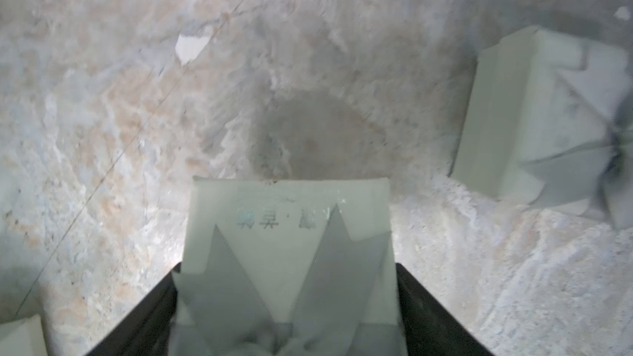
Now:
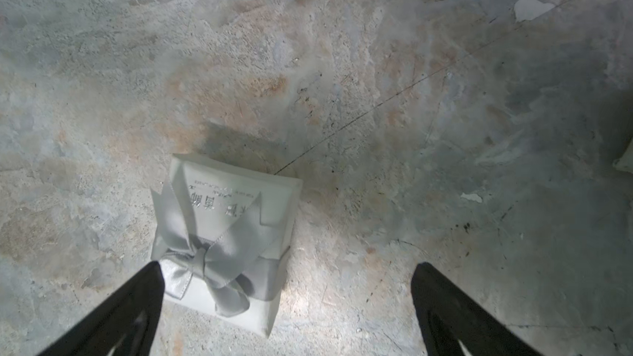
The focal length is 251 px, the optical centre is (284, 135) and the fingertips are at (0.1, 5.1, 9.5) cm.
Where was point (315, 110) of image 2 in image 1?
[30, 230]
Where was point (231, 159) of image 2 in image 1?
out of view
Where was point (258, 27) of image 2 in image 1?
out of view
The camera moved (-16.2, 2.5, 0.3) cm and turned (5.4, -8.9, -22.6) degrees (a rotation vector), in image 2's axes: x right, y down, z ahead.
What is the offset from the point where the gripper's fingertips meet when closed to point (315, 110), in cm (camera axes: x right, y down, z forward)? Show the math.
Match in image 1: (30, 230)
Lens distortion: small
Corrected for the turn = (30, 230) rotated by (-5.4, 8.9, 22.6) degrees = (76, 155)
Disparity in x = 76 - 315 = -239 px
Pixels from centre = 76 - 284 = -208 px
Depth = (focal length * move right - pixels from centre * move ahead) / disparity = (251 * (-16.2) - (-208) * 0.3) / (-239) = (-4066.2 - (-62.4)) / (-239) = -4003.8 / (-239) = 16.8 cm
Right of the camera: about 2.1 cm
Down from the camera: about -1.5 cm
Offset = (right, down, depth) - fingertips = (2.1, -1.5, 16.8) - (0.1, 5.1, 9.5) = (2.0, -6.6, 7.3) cm
Between the fingers? no
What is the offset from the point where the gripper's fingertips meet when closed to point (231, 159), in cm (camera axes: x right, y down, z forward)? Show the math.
Match in image 1: out of view, so can't triangulate
Depth by eye: about 17.4 cm
Right of the camera: about -3.7 cm
Down from the camera: about 1.5 cm
Offset = (right, down, depth) - fingertips = (-3.7, 1.5, 17.4) - (0.1, 5.1, 9.5) = (-3.8, -3.6, 7.9) cm
Between the fingers? no
